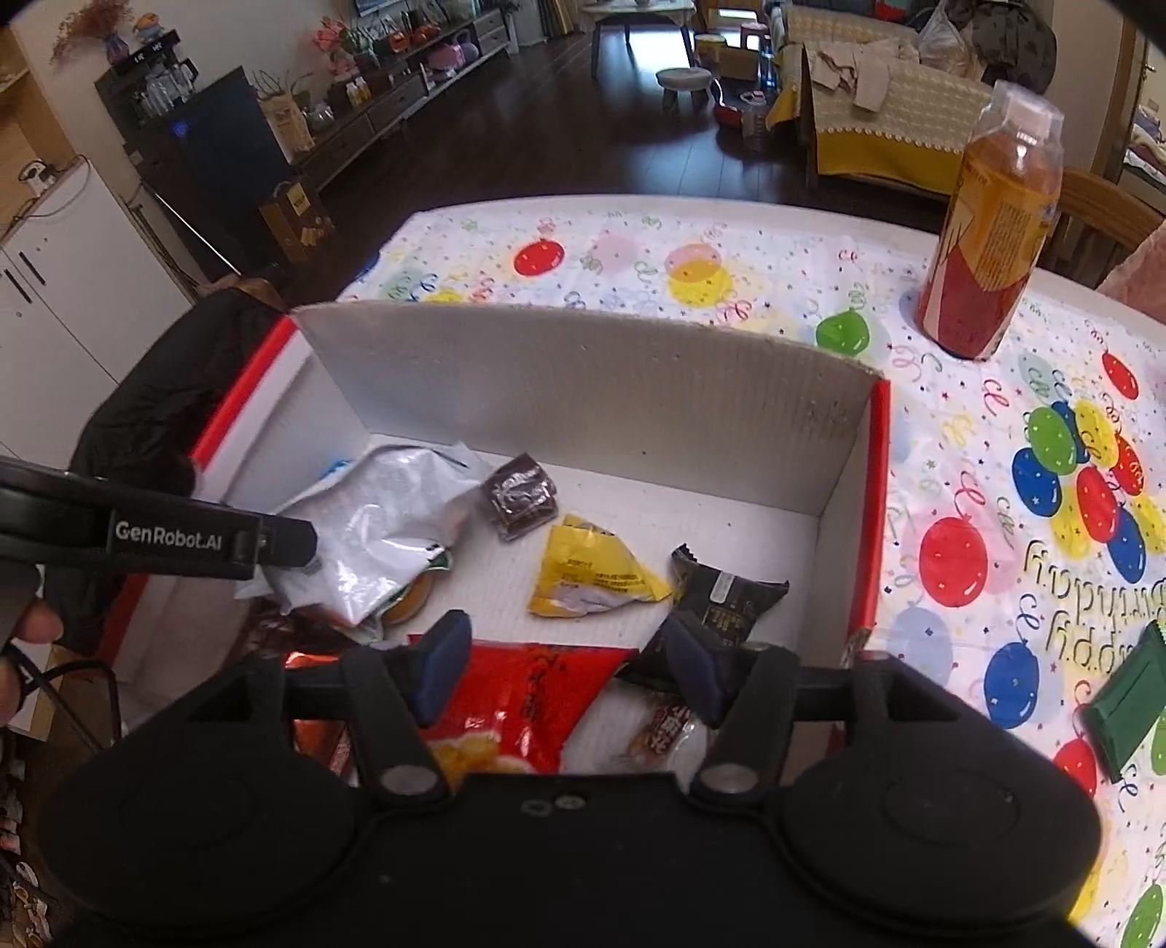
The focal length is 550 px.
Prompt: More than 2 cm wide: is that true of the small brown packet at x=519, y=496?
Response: Yep.

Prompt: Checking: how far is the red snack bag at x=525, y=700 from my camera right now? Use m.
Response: ~0.177 m.

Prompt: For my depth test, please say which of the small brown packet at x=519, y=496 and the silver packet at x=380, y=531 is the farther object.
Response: The small brown packet.

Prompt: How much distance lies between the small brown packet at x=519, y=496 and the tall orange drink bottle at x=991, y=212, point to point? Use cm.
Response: ~30.3 cm.

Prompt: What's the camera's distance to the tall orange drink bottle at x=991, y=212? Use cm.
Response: ~19.9 cm.

